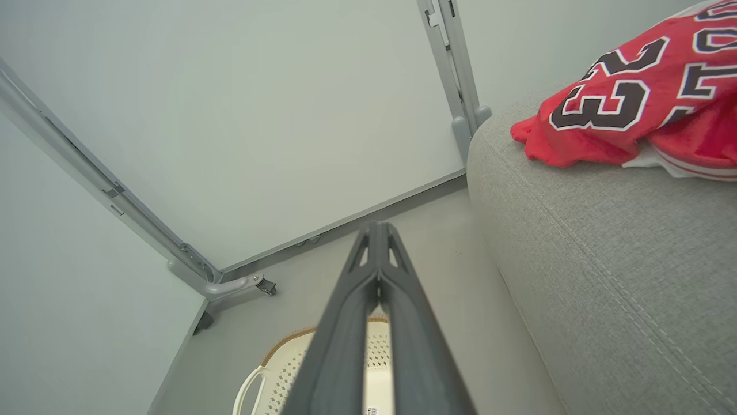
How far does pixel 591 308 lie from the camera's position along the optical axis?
0.706 ft

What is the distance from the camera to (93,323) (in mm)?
602

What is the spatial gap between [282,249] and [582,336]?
2.959ft

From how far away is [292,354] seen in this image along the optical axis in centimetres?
54.2

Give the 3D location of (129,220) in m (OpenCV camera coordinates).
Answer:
(-0.663, 0.038, 0.766)

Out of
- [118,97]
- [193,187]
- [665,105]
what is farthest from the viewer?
[193,187]

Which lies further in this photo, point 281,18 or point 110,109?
point 110,109

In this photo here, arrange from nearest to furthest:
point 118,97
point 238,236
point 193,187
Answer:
point 118,97 < point 193,187 < point 238,236

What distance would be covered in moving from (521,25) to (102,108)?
3.503ft

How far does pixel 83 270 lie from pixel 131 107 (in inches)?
16.33

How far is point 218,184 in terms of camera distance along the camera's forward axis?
2.755ft

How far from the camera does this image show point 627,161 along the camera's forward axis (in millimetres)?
238

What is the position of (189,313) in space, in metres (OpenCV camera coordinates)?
(-0.535, 0.322, 0.835)

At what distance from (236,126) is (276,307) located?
53.7 centimetres

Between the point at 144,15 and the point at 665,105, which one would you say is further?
the point at 144,15

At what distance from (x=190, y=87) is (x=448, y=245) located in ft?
2.52

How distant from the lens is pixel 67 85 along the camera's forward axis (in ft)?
2.18

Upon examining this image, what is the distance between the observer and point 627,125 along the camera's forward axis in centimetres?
21.5

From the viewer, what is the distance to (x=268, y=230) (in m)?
0.94

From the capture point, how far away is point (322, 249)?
38.57 inches

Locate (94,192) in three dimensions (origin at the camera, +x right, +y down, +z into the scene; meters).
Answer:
(-0.708, -0.038, 0.705)

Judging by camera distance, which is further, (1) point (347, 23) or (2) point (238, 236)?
(2) point (238, 236)

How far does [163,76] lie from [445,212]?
0.82 m
